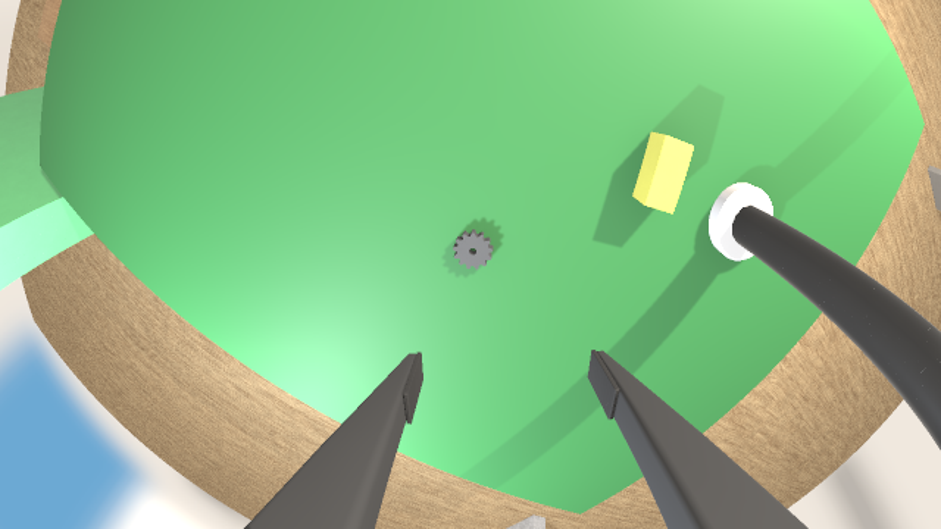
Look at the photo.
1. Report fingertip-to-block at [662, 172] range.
about 260 millimetres
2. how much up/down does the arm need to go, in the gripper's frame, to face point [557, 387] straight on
203 millimetres down
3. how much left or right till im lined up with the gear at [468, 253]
23 millimetres left
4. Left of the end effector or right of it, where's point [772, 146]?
right
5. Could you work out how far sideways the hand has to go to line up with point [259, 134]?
264 millimetres left
